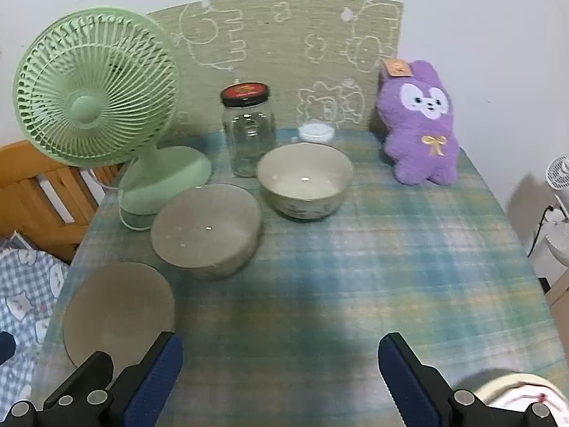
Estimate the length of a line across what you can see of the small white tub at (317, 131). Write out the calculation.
True span ≈ 5.6 cm
Opposite edges: (297, 129), (335, 134)
Span in the image = sqrt((335 - 297)^2 + (134 - 129)^2) = 38 px
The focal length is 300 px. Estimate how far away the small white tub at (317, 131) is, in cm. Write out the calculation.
Distance from the camera = focal length * true span / span in the image = 300 * 5.6 / 38 = 44.2 cm
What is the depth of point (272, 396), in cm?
26.5
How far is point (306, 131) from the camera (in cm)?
41.7
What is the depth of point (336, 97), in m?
0.478
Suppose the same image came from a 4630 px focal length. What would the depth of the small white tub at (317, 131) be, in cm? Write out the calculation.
Distance from the camera = focal length * true span / span in the image = 4630 * 5.6 / 38 = 682.3 cm
